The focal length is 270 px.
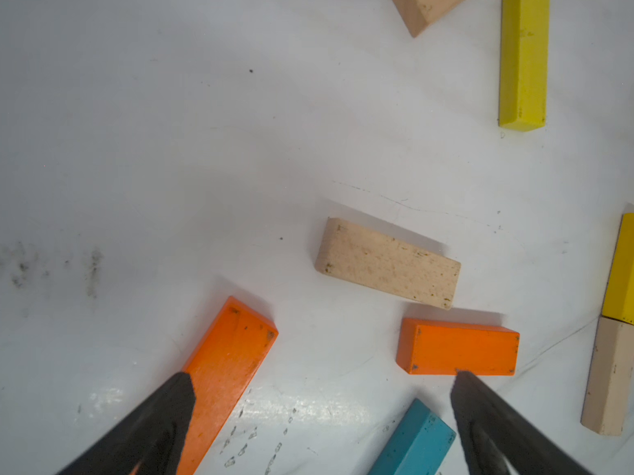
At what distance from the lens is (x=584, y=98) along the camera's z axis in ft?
0.714

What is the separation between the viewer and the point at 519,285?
204 mm

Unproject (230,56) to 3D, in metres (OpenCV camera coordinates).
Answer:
(-0.043, -0.085, 0.138)

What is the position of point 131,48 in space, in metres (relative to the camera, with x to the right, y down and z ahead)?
(-0.084, -0.080, 0.125)

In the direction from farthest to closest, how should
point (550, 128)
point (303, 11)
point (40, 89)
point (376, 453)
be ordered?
point (550, 128)
point (376, 453)
point (303, 11)
point (40, 89)

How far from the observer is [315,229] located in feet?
0.508

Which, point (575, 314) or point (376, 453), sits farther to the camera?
point (575, 314)

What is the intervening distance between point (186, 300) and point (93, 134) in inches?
3.17

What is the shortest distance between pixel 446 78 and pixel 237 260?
0.557 ft

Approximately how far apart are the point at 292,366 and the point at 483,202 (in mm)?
163

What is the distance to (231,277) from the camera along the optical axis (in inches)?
5.61

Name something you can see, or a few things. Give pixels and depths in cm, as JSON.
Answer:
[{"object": "long orange block", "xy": [228, 360], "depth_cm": 13.0}, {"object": "short orange block", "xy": [460, 346], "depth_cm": 17.1}, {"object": "teal block", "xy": [409, 447], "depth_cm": 16.2}]

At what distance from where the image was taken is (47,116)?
0.118 meters

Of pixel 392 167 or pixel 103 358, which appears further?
pixel 392 167

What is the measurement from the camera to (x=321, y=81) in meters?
0.152

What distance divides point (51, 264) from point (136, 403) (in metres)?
0.070

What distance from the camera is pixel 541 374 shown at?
21.6 cm

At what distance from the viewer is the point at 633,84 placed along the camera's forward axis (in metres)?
0.237
